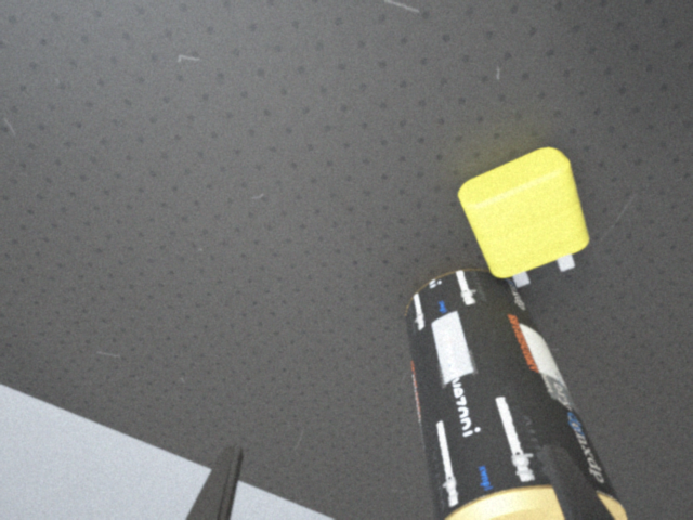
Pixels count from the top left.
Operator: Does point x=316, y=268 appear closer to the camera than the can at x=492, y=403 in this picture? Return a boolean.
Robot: False
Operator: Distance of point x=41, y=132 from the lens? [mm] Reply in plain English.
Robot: The estimated depth of point x=41, y=132 from the camera is 198 millimeters.
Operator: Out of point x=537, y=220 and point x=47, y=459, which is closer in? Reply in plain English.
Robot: When point x=537, y=220 and point x=47, y=459 are compared by distance to the camera, the closer is point x=537, y=220.
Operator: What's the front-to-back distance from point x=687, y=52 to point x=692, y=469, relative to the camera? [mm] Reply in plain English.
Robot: The distance from the camera to point x=692, y=469 exceeds that to point x=687, y=52 by 183 millimeters.
